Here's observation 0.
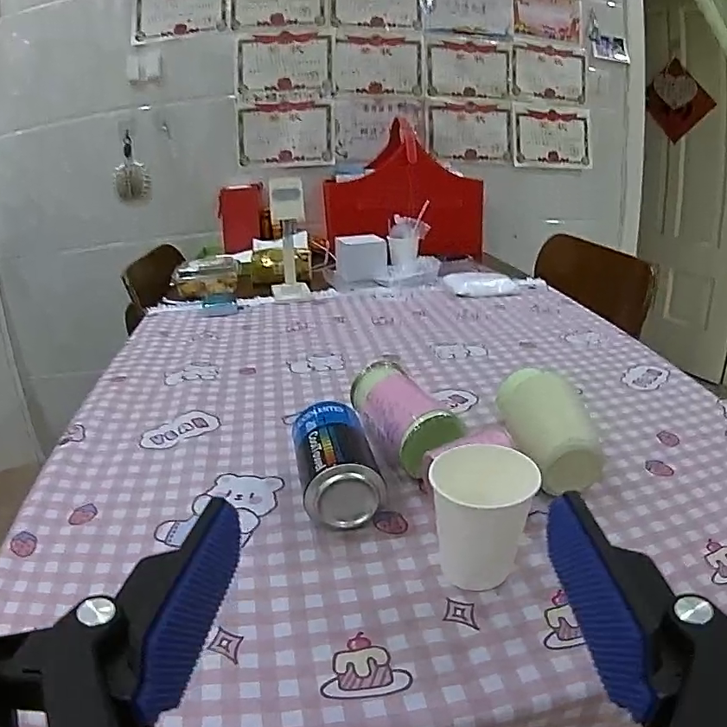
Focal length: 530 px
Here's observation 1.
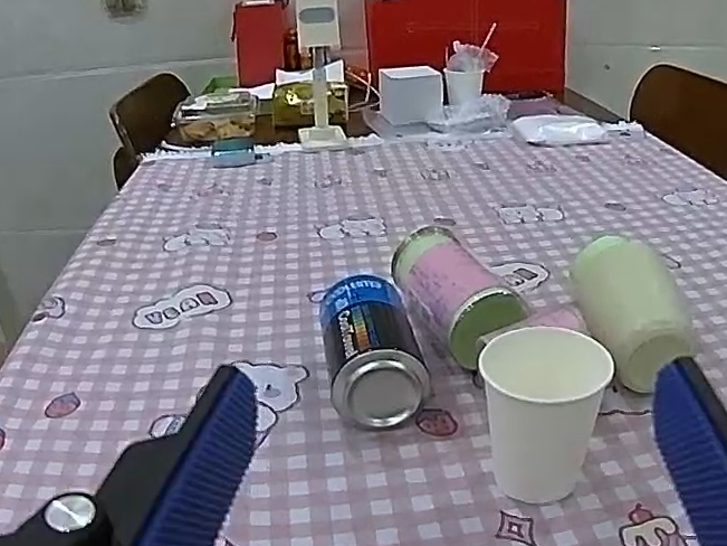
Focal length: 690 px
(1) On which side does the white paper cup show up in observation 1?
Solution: right
